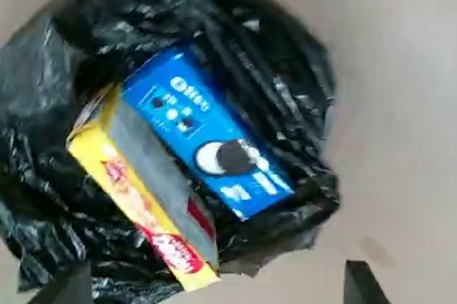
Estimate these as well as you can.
How far does the hand have to reach forward to get level with the bag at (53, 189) in centimeters?
=> 29.4 cm
Relative to my gripper, is the bag on the left or the right?
=> left
